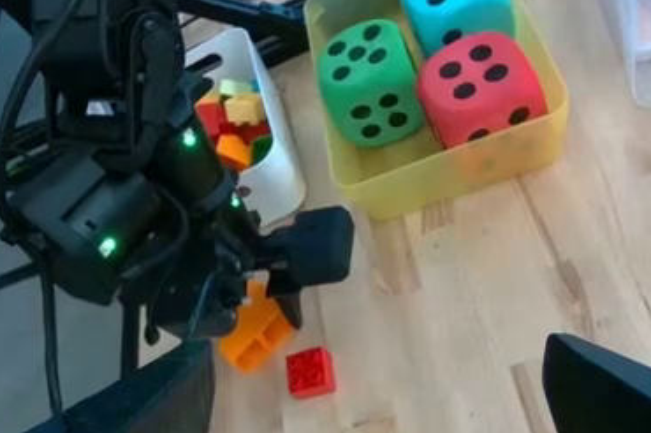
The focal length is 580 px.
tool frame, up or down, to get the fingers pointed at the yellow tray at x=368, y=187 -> down
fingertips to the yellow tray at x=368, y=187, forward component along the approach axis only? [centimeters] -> 35.7
